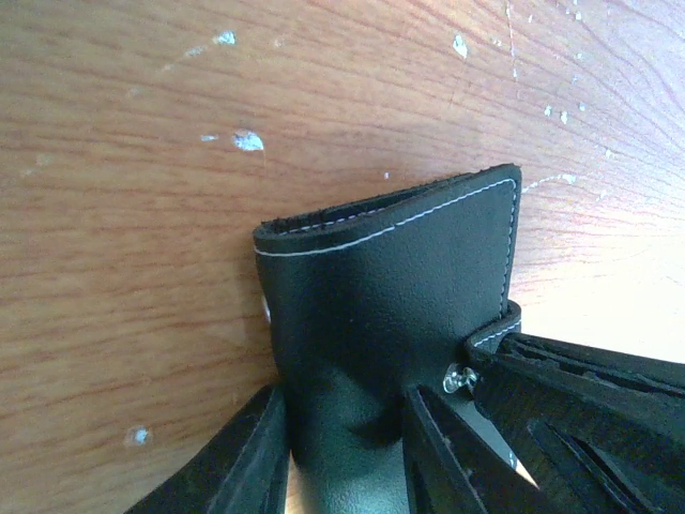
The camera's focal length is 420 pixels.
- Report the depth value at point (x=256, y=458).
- approximately 0.070 meters
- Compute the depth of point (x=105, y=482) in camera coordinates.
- approximately 0.077 meters
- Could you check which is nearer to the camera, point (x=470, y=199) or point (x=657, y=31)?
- point (x=470, y=199)
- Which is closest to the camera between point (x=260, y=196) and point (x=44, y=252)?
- point (x=44, y=252)
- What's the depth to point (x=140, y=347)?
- approximately 0.076 meters
